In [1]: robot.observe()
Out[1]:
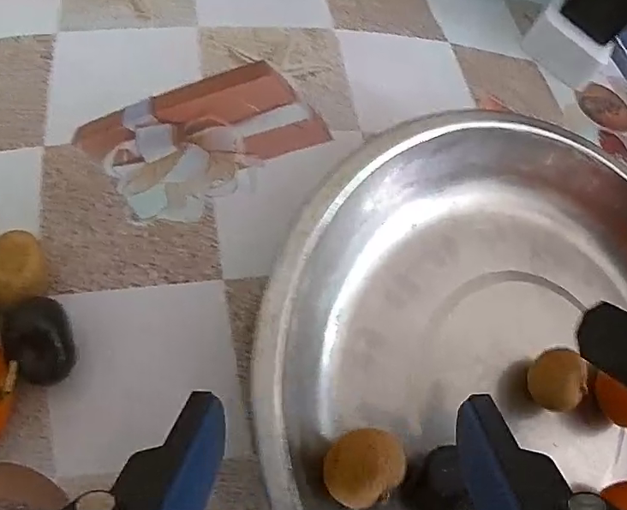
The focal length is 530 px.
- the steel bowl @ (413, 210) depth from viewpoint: 20.8 centimetres
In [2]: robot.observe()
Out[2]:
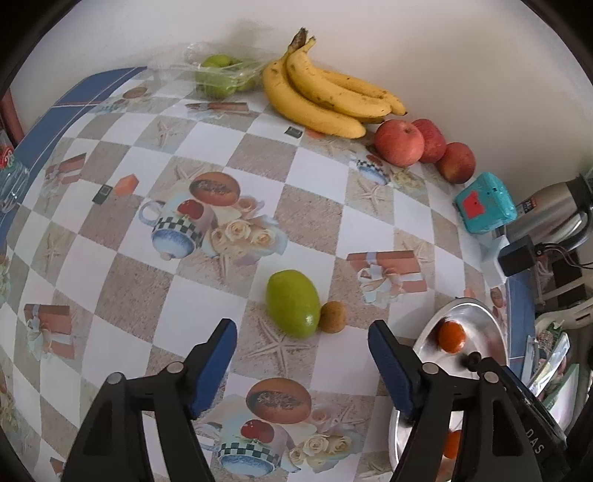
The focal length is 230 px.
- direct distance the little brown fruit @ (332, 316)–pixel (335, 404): 7.9 centimetres
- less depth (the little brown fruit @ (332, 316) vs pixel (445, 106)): the little brown fruit @ (332, 316)
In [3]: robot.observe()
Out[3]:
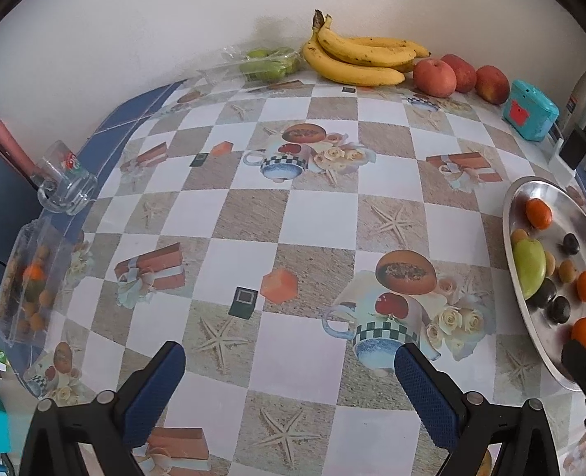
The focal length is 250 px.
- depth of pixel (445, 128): 27.4 centimetres
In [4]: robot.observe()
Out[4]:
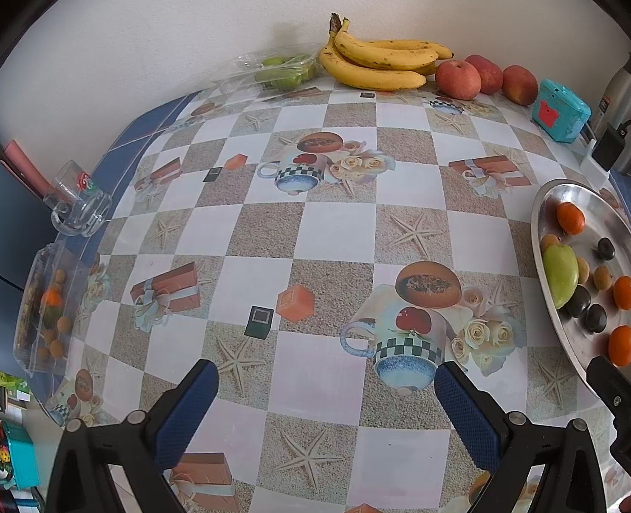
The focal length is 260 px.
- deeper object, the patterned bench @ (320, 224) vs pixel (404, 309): the patterned bench @ (320, 224)
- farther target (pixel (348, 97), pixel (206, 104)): pixel (206, 104)
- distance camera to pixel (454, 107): 29.4 centimetres
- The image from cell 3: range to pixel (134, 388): 6.2 centimetres
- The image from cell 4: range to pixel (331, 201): 24.1 centimetres
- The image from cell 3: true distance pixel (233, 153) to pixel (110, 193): 20.6 centimetres
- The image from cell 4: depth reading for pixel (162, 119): 45.1 centimetres
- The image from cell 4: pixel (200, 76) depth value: 45.4 centimetres
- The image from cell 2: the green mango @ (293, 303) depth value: 15.6 centimetres
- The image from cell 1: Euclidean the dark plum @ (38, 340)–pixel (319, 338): 9.1 centimetres
